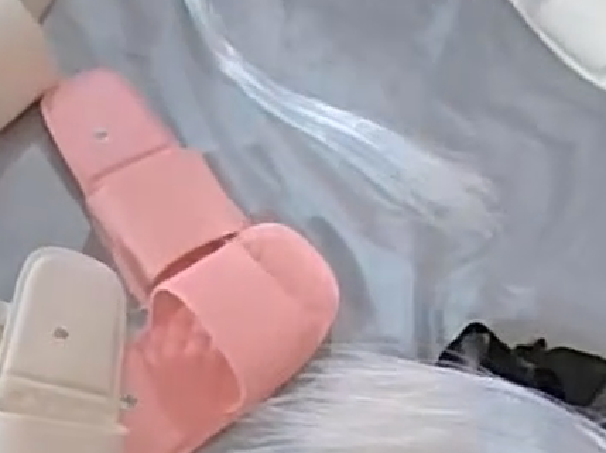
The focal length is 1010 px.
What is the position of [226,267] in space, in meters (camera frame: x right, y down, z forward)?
(-0.051, 0.027, 0.667)

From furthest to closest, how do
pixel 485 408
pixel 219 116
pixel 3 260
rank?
pixel 219 116 → pixel 3 260 → pixel 485 408

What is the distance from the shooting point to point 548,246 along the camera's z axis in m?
0.773

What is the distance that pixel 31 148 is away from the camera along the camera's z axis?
29.82 inches

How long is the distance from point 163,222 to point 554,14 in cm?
39.6

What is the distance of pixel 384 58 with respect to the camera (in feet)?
2.826

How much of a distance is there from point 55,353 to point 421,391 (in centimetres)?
22.9

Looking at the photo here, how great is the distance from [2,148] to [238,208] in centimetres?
18.9

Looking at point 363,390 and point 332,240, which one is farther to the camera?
point 332,240

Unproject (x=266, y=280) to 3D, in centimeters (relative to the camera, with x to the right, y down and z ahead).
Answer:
(-2.5, 3.6, 67.0)

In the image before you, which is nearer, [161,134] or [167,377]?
[167,377]

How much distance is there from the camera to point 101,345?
0.643m

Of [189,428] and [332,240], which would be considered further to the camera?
[332,240]

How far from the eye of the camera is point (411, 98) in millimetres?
839

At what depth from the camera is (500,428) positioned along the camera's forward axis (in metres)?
0.616

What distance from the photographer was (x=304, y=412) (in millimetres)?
649

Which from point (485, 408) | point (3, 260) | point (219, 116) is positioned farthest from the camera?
point (219, 116)

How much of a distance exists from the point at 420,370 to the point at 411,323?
0.069 meters

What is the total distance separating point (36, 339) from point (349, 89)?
35.3 cm

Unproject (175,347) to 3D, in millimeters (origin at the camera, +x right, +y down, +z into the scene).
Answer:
(-84, 81, 665)

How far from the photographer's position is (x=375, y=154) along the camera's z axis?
79.5cm

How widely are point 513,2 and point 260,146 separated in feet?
0.919

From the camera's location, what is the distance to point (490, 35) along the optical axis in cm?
88.6
